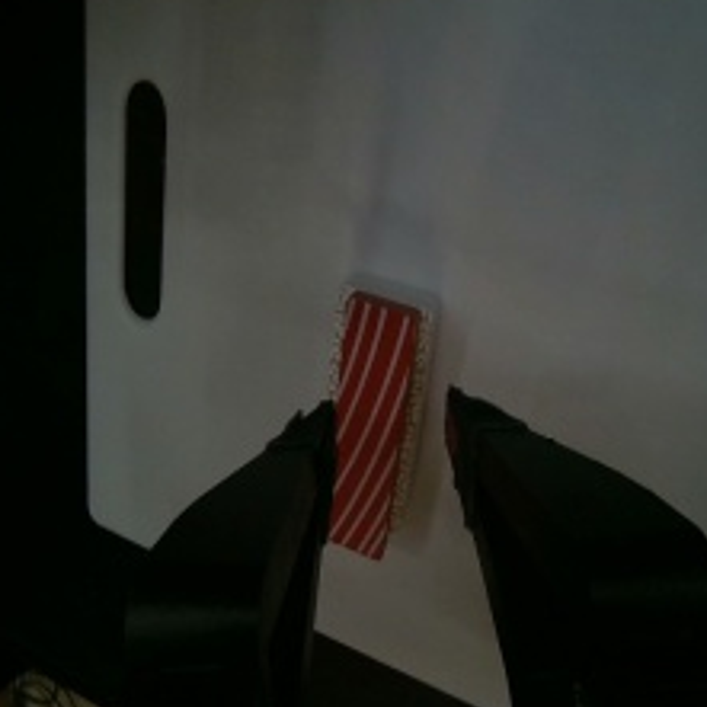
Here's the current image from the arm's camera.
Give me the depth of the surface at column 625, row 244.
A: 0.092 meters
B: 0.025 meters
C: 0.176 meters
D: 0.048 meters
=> C
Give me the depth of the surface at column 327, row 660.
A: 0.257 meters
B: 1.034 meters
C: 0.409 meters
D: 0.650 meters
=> A
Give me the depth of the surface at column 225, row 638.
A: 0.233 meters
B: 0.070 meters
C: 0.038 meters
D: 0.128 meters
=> B
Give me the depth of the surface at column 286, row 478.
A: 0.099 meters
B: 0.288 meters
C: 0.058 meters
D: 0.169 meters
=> A
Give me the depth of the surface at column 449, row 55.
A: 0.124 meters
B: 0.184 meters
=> B
